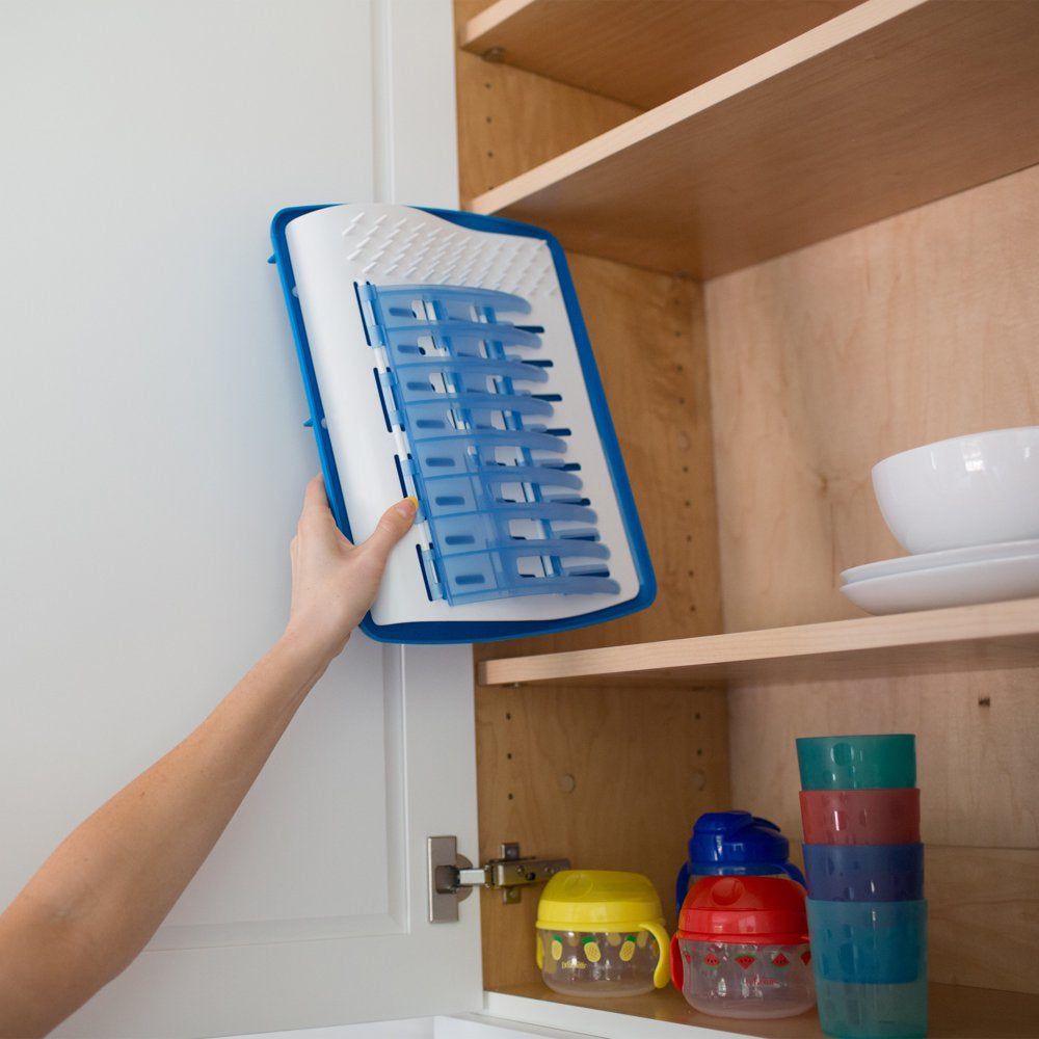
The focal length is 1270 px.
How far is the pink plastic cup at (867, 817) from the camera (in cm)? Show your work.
Edges: (801, 818), (920, 816)
True size: about 8.4 cm
Size in pixels = sqrt((920 - 801)^2 + (818 - 816)^2) = 119 px
Depth = focal length * true size / size in pixels = 1270 * 8.4 / 119 = 89.6 cm
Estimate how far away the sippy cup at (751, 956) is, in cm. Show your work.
Edges: (670, 951), (810, 951)
True size: about 11.3 cm
Size in pixels = 810 - 670 = 140 px
Depth = focal length * true size / size in pixels = 1270 * 11.3 / 140 = 102.5 cm
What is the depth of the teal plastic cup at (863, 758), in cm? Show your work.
Edges: (797, 764), (916, 761)
True size: about 8.5 cm
Size in pixels = sqrt((916 - 797)^2 + (764 - 761)^2) = 119 px
Depth = focal length * true size / size in pixels = 1270 * 8.5 / 119 = 90.7 cm
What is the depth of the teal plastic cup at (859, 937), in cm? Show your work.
Edges: (810, 942), (926, 942)
True size: about 8.1 cm
Size in pixels = 926 - 810 = 116 px
Depth = focal length * true size / size in pixels = 1270 * 8.1 / 116 = 88.7 cm
